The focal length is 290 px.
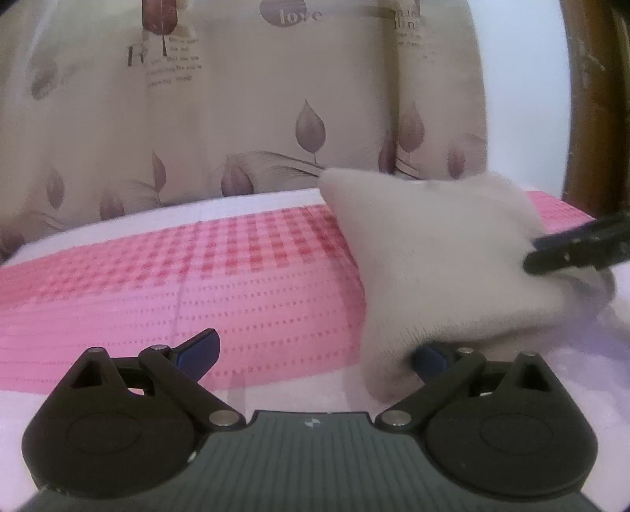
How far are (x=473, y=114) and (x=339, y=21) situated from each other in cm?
32.8

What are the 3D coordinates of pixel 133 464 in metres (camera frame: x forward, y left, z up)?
(0.039, 0.034, -0.039)

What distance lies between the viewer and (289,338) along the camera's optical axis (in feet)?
0.621

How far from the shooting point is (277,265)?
0.274 metres

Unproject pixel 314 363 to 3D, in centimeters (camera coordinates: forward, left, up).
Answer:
(16.7, -0.2, -5.9)

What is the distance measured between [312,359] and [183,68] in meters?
0.435

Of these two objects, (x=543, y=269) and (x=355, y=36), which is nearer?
(x=543, y=269)

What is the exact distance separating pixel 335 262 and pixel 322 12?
42.3 cm

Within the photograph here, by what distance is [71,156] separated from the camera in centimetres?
37.3

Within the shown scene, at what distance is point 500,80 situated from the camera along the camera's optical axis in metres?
0.457

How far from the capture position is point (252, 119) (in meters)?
0.430

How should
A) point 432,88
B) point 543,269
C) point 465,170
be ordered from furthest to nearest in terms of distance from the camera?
1. point 465,170
2. point 432,88
3. point 543,269

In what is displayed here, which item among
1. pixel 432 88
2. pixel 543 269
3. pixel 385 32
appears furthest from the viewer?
pixel 432 88

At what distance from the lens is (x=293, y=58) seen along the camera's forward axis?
39.0 cm

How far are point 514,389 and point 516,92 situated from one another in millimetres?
741

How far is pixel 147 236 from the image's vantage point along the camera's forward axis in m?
0.361

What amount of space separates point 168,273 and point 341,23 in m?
0.467

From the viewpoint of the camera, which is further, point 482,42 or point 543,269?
point 482,42

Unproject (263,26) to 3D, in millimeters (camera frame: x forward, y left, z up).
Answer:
(350, 76, 380)

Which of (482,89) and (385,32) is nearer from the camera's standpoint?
(385,32)

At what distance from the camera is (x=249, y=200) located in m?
0.453

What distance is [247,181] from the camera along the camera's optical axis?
48.0cm

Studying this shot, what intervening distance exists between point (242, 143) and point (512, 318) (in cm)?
45.2
